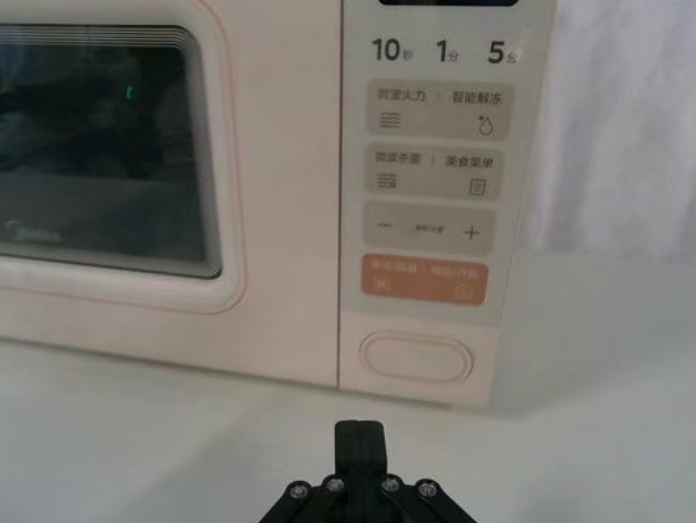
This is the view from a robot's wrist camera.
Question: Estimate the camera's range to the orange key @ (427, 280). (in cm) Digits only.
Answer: 24.5

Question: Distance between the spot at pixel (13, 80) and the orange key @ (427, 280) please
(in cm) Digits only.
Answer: 21.9

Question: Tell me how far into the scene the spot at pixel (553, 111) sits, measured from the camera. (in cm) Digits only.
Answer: 47.9

